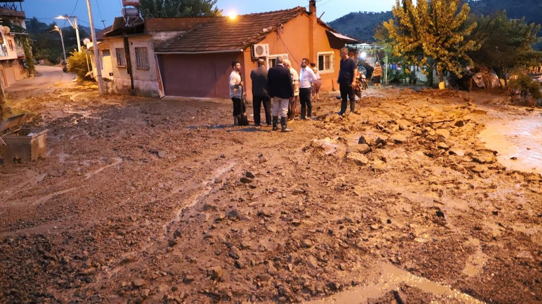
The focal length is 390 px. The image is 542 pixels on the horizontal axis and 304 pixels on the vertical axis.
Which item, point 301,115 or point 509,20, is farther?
point 509,20

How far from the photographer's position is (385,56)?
2423 centimetres

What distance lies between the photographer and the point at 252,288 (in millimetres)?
3656

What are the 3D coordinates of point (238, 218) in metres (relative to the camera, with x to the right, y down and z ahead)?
(-0.41, 0.83, 4.93)

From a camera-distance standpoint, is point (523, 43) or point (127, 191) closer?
point (127, 191)

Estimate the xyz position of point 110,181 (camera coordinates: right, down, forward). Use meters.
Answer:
(-2.75, 0.51, 6.73)

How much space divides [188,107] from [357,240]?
12.1m

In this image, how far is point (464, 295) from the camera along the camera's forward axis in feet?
11.5

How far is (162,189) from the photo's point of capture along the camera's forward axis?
6219 mm

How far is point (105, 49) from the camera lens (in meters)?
24.4

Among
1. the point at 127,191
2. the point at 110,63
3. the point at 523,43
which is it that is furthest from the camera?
the point at 110,63

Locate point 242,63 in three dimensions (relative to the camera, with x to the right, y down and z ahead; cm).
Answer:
(-113, -354, 1566)

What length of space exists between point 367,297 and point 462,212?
228 cm

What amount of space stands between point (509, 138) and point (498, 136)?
0.83 feet

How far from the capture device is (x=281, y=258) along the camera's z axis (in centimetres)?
405

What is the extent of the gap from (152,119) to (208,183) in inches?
284

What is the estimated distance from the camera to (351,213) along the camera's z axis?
505 cm

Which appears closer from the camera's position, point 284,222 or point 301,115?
point 284,222

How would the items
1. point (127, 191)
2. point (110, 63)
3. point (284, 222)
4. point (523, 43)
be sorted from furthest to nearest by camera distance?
point (110, 63) > point (523, 43) > point (127, 191) > point (284, 222)

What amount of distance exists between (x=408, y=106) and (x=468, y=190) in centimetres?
782

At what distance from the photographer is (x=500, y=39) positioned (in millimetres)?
17172

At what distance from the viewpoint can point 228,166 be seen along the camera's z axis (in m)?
7.19

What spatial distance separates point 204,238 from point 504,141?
24.4ft
